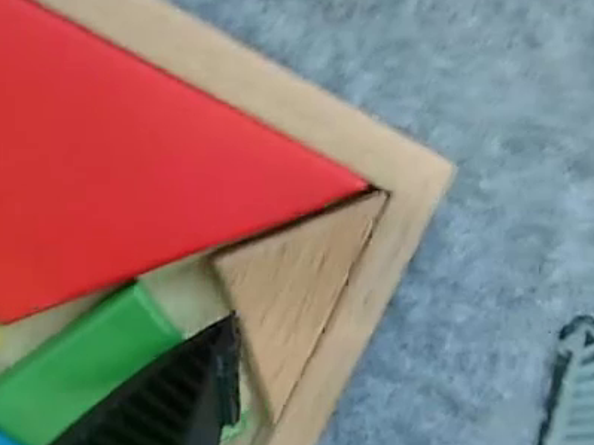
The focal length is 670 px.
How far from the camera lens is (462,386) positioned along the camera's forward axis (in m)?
0.150

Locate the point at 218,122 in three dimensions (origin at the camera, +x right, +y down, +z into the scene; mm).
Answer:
(-14, -17, 115)

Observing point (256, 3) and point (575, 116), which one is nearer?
point (256, 3)

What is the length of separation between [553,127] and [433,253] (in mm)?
37

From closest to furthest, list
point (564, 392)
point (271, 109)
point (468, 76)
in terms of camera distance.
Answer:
point (564, 392) → point (271, 109) → point (468, 76)

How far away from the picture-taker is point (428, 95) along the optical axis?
5.39 inches

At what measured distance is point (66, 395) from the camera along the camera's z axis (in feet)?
0.378

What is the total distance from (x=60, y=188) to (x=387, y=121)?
6.4cm

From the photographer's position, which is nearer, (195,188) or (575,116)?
(195,188)

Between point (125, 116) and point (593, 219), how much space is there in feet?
0.341

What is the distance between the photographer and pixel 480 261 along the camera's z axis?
14.6 centimetres

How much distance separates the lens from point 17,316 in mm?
111

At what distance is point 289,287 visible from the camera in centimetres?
12.5

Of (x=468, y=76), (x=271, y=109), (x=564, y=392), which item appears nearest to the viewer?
(x=564, y=392)

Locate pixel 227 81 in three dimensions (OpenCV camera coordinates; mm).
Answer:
(-12, -24, 115)

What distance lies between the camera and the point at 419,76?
0.135 metres

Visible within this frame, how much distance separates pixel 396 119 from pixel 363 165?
1.7cm

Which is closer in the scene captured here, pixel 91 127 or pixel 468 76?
pixel 91 127

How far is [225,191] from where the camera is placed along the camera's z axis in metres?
0.117

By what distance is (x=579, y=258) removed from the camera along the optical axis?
0.153 m

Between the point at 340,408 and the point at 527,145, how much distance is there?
6.9cm

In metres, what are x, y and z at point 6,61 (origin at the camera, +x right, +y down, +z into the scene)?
(-0.045, -0.025, 0.104)
